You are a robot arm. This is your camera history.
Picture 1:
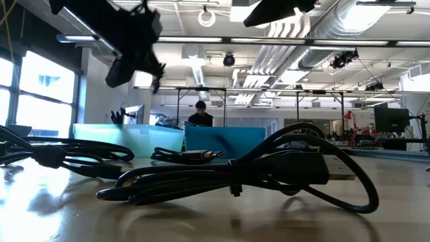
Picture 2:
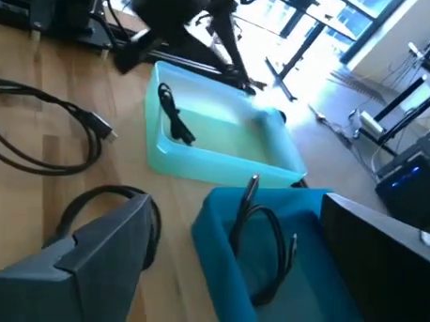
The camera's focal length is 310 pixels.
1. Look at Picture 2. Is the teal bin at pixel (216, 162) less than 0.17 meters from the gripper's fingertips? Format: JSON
{"answer": false}
